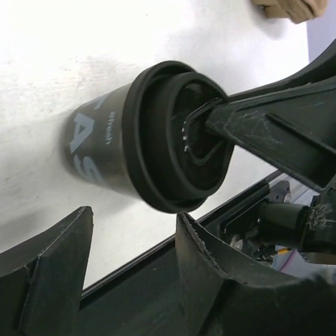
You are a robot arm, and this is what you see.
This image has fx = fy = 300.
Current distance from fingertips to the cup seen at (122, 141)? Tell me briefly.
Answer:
Estimated at 4cm.
